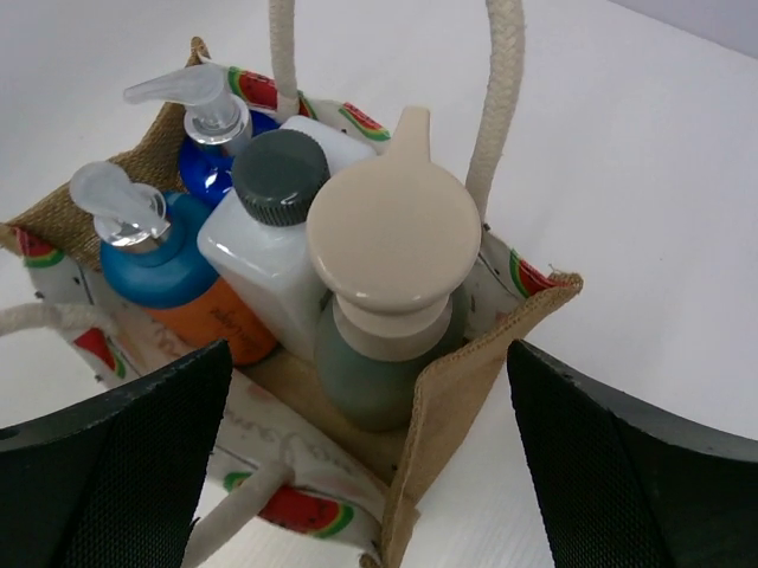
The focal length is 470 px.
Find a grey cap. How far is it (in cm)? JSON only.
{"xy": [280, 172], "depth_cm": 16.1}
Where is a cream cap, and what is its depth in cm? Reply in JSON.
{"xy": [393, 224], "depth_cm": 12.4}
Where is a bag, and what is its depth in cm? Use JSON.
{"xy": [53, 236], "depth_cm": 20.4}
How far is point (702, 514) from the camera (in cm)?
6.2
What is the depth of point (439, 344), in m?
0.180
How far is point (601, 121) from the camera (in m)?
0.391
